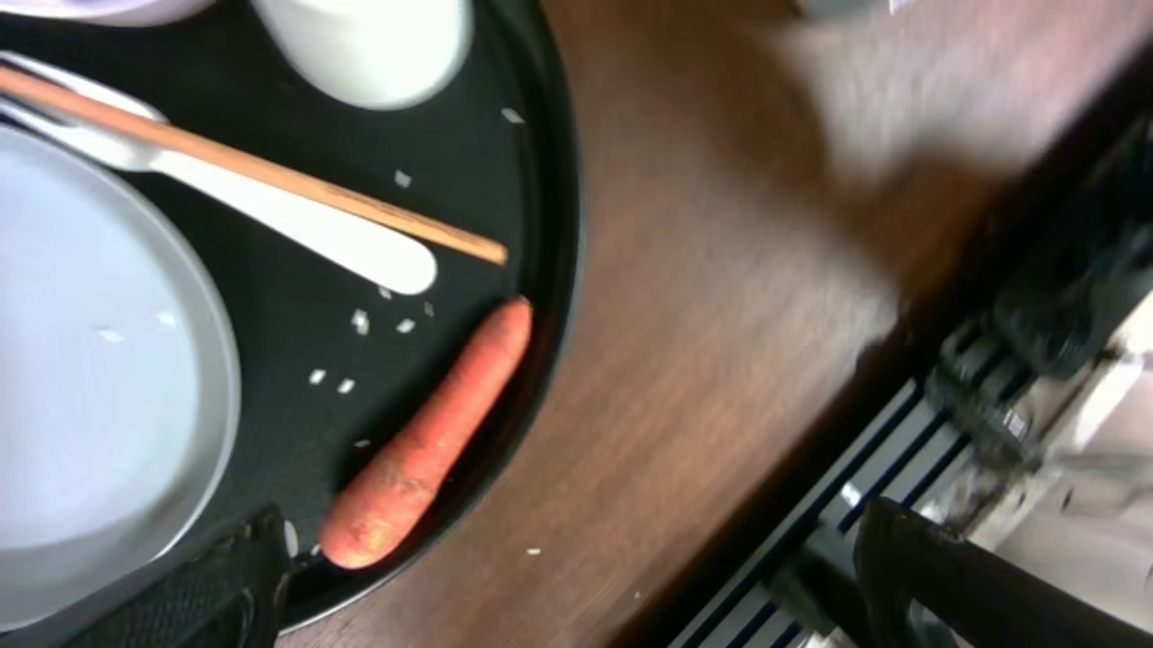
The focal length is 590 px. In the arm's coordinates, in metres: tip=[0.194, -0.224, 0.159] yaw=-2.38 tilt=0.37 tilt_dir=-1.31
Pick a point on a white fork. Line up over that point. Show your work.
White fork: pixel (357, 243)
Where the gripper would land: (511, 360)
Error right in the picture ≈ -0.060 m
Error up in the picture ≈ 0.047 m
Picture right, in the arm's axes = (cos(yaw), sin(yaw)) = (cos(-2.38), sin(-2.38)) = (-0.724, -0.690)
Picture up, in the arm's axes = (-sin(yaw), cos(yaw)) = (0.690, -0.724)
Move = error right × picture right + error up × picture up = -0.060 × (-0.724, -0.690) + 0.047 × (0.690, -0.724) = (0.076, 0.007) m
New position = tip + move = (0.194, -0.224) + (0.076, 0.007) = (0.270, -0.217) m
Length of the move = √(0.076² + 0.007²) = 0.076 m
Already lined up (within 0.02 m)? 0.076 ≥ 0.02, so no
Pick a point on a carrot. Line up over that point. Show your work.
Carrot: pixel (386, 497)
Where the gripper would land: (511, 360)
Error right in the picture ≈ -0.050 m
Error up in the picture ≈ -0.051 m
Picture right, in the arm's axes = (cos(yaw), sin(yaw)) = (cos(-2.38), sin(-2.38)) = (-0.724, -0.690)
Picture up, in the arm's axes = (-sin(yaw), cos(yaw)) = (0.690, -0.724)
Move = error right × picture right + error up × picture up = -0.050 × (-0.724, -0.690) + (-0.051) × (0.690, -0.724) = (0.001, 0.071) m
New position = tip + move = (0.194, -0.224) + (0.001, 0.071) = (0.195, -0.153) m
Length of the move = √(0.001² + 0.071²) = 0.071 m
Already lined up (within 0.02 m)? 0.071 ≥ 0.02, so no
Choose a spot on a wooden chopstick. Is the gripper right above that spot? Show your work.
Wooden chopstick: pixel (454, 240)
Where the gripper would land: (511, 360)
Error right in the picture ≈ -0.022 m
Error up in the picture ≈ 0.049 m
Picture right, in the arm's axes = (cos(yaw), sin(yaw)) = (cos(-2.38), sin(-2.38)) = (-0.724, -0.690)
Picture up, in the arm's axes = (-sin(yaw), cos(yaw)) = (0.690, -0.724)
Move = error right × picture right + error up × picture up = -0.022 × (-0.724, -0.690) + 0.049 × (0.690, -0.724) = (0.050, -0.020) m
New position = tip + move = (0.194, -0.224) + (0.050, -0.020) = (0.244, -0.244) m
Length of the move = √(0.050² + (-0.020)²) = 0.054 m
Lined up (within 0.02 m)? 0.054 ≥ 0.02, so no
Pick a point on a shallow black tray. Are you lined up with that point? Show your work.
Shallow black tray: pixel (494, 170)
Where the gripper would land: (511, 360)
Error right in the picture ≈ -0.005 m
Error up in the picture ≈ 0.078 m
Picture right, in the arm's axes = (cos(yaw), sin(yaw)) = (cos(-2.38), sin(-2.38)) = (-0.724, -0.690)
Picture up, in the arm's axes = (-sin(yaw), cos(yaw)) = (0.690, -0.724)
Move = error right × picture right + error up × picture up = -0.005 × (-0.724, -0.690) + 0.078 × (0.690, -0.724) = (0.057, -0.053) m
New position = tip + move = (0.194, -0.224) + (0.057, -0.053) = (0.251, -0.277) m
Length of the move = √(0.057² + (-0.053)²) = 0.078 m
Lined up (within 0.02 m)? 0.078 ≥ 0.02, so no
